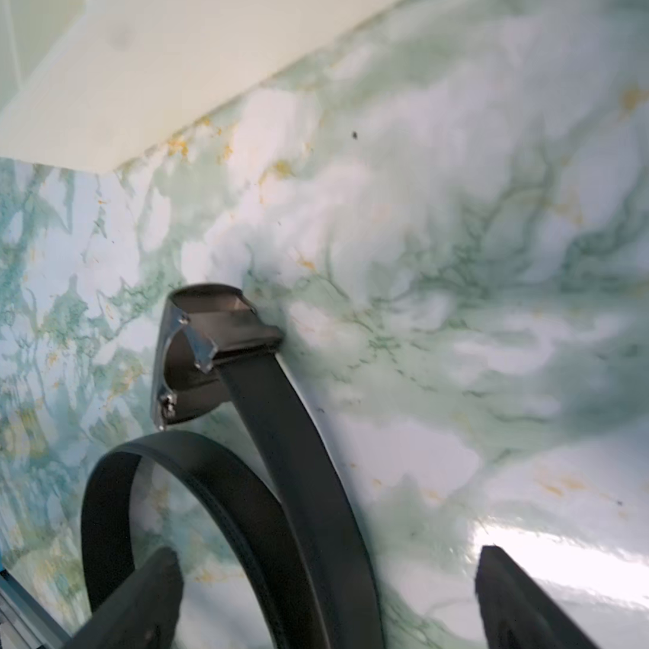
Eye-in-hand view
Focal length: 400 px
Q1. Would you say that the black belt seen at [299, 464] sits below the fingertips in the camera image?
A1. No.

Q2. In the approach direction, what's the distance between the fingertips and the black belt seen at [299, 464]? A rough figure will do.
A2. Approx. 6cm.

